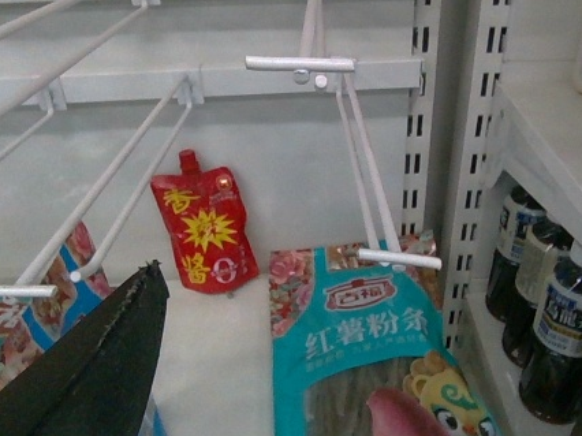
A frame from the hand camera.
Q: Right or left: which way to slide the gripper toward the teal snack bag at (x=388, y=384)?
A: right
Q: In the gripper frame, how far must I translate up or down so I'm aligned with the teal snack bag at (x=388, y=384)?
A: down 34.1 cm
Q: Estimate how much forward motion is left before the fingertips draw even with the teal snack bag at (x=388, y=384).
A: 24.5 cm
